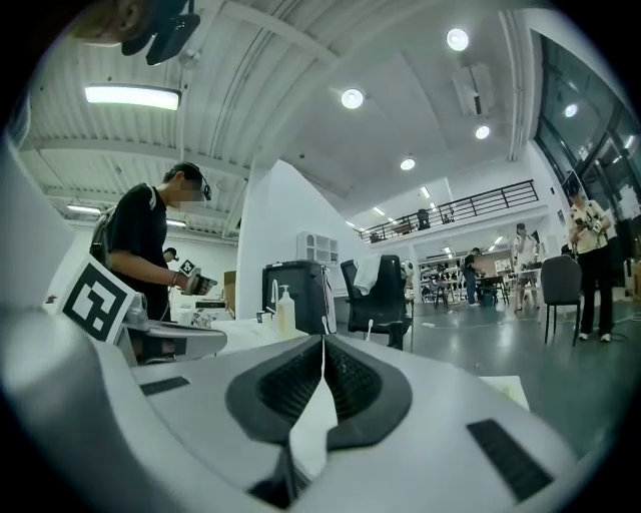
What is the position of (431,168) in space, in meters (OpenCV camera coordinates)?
(3.971, -3.396, 4.481)

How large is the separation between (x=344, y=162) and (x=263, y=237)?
16.914 feet

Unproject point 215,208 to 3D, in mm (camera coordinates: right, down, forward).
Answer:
(-2446, -1115, 2830)

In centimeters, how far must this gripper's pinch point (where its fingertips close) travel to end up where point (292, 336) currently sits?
79.8

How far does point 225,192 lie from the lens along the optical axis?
237.7 cm

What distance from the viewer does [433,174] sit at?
453.8 centimetres

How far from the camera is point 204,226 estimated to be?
11.352ft

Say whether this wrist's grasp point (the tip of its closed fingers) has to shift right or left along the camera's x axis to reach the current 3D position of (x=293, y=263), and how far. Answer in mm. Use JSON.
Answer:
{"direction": "left", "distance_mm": 279}

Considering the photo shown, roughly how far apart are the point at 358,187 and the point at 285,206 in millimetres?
4904

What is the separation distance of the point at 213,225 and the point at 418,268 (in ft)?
21.655

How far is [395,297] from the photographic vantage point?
3.355 feet

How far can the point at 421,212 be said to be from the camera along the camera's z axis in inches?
204.89

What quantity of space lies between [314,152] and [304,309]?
17.736 feet

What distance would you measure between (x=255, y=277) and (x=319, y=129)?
4837 mm

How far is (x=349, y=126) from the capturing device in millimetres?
3752

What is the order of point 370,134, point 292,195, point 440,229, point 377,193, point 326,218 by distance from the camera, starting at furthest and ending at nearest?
point 377,193, point 440,229, point 370,134, point 326,218, point 292,195

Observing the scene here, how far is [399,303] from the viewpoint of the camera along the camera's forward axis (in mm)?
1011

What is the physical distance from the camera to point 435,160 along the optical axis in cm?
427.3

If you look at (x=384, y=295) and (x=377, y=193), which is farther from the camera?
(x=377, y=193)

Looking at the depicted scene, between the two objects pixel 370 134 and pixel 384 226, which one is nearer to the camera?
pixel 370 134

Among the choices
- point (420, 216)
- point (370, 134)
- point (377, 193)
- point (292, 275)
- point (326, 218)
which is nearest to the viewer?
point (292, 275)

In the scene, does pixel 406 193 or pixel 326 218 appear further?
pixel 406 193

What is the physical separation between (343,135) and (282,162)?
2639 mm

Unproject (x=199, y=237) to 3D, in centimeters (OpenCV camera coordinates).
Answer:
(-348.1, -58.0, 343.6)

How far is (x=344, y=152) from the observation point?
473.1 cm

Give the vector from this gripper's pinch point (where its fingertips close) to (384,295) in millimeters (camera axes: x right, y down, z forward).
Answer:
(444, 218, 961)

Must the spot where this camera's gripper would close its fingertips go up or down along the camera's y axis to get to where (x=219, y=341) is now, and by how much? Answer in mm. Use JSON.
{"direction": "down", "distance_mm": 55}
